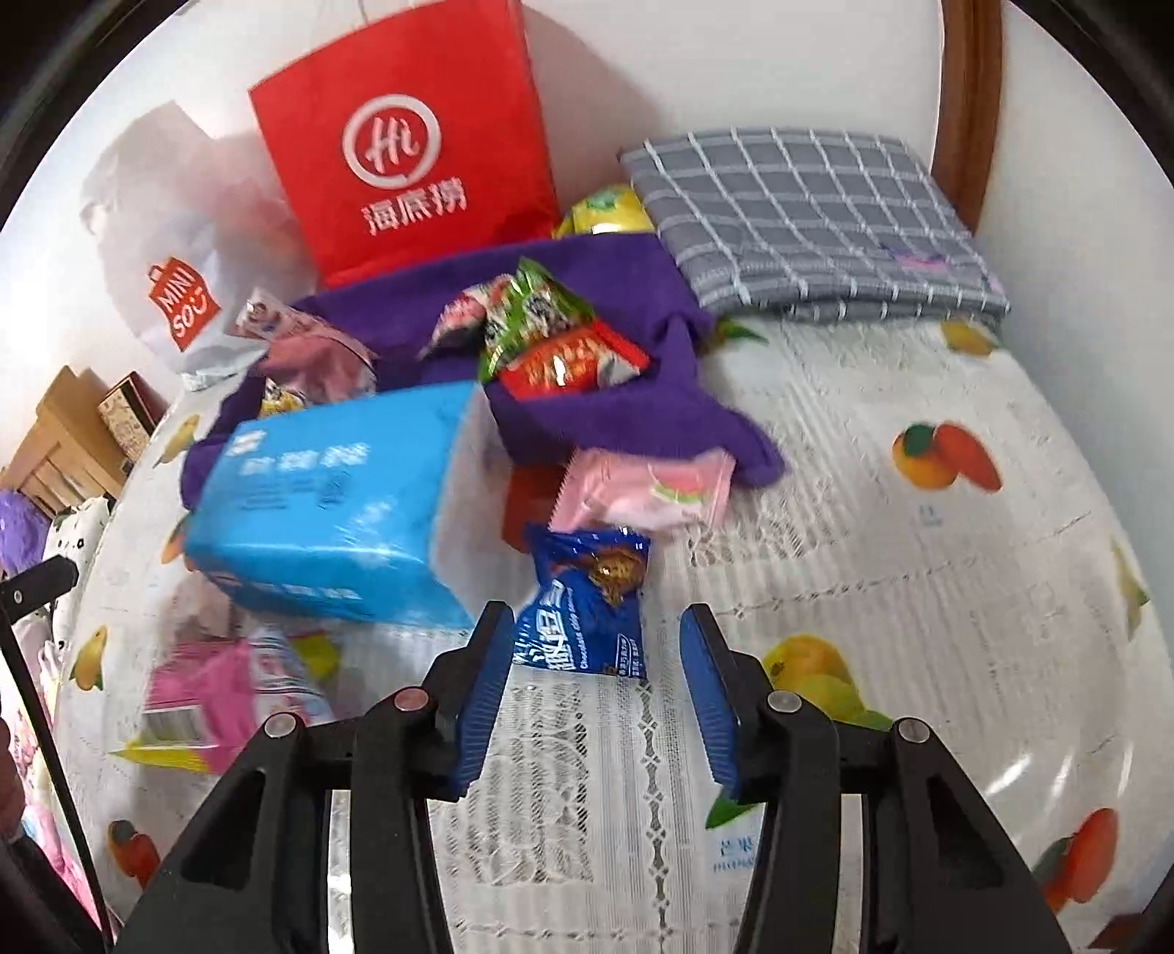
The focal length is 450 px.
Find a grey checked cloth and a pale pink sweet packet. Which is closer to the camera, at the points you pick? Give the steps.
Grey checked cloth: at (800, 223), depth ≈ 29.7 cm
Pale pink sweet packet: at (654, 494), depth ≈ 17.0 cm
Compare the depths: 17.0 < 29.7
Closer: pale pink sweet packet
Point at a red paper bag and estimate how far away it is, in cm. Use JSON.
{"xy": [405, 140], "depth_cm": 24.6}
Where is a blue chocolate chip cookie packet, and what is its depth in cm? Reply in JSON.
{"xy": [580, 624], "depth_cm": 15.5}
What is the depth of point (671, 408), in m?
0.19
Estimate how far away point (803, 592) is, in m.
0.17
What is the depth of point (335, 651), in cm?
17.3
